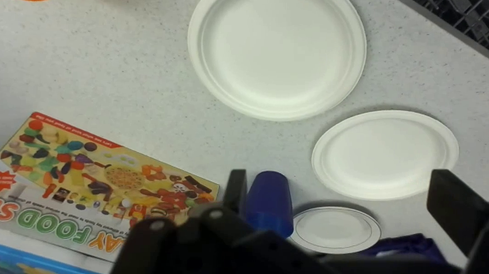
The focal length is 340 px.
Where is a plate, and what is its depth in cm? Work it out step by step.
Pixel: (277, 38)
Endpoints: (188, 47), (365, 47)
Apparent size = 365 - 188 = 177 px
Actual size ≈ 18.6 cm
Depth = focal length × actual size / apparent size = 340 × 18.6 / 177 = 35.7 cm
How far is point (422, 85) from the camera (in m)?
0.36
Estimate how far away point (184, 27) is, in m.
0.35
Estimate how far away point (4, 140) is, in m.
0.52
